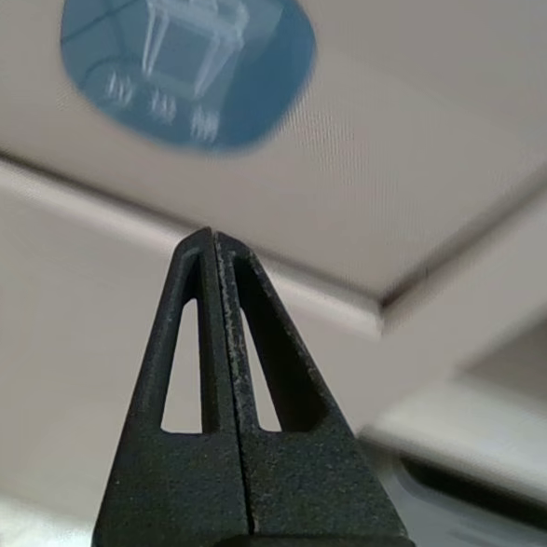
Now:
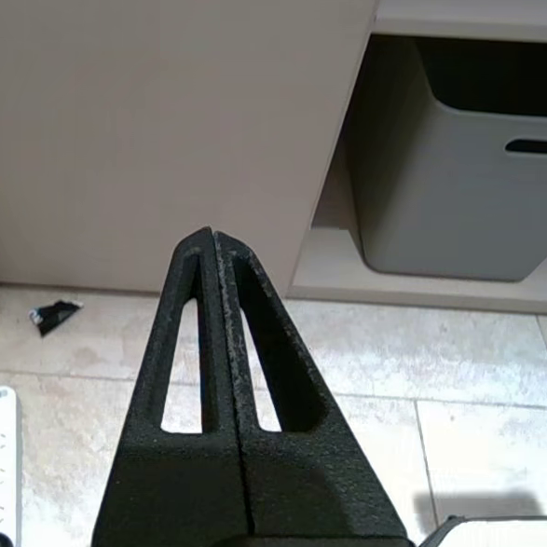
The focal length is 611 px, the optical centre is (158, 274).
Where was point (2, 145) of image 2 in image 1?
out of view
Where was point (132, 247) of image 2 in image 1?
[21, 477]
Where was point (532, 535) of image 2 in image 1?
out of view
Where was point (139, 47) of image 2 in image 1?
[82, 367]
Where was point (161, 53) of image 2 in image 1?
[107, 380]
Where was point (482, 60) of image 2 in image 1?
hidden
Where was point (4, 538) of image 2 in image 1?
out of view
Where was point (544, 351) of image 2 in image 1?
out of view
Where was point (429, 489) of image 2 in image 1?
out of view
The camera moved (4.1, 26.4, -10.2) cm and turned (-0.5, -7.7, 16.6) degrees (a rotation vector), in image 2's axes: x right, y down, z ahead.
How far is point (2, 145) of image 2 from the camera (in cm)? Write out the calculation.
In image 1: out of view, so can't triangulate
Depth by eye ≈ 63.5 cm
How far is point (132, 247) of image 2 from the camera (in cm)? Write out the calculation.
In image 1: (21, 477)
Lens distortion: small
With the camera's turn undone = (21, 477) rotated by (0.5, 7.7, -16.6) degrees = (166, 487)
Shift in y = 487 - 247 = 240 px
Pixels from centre = 487 - 274 = 213 px
Depth = (focal length * move down - pixels from centre * move ahead) / shift = (611 * 26.4 - 213 * (-10.2)) / 240 = (16130.4 - (-2172.6)) / 240 = 18303 / 240 = 76.3 cm
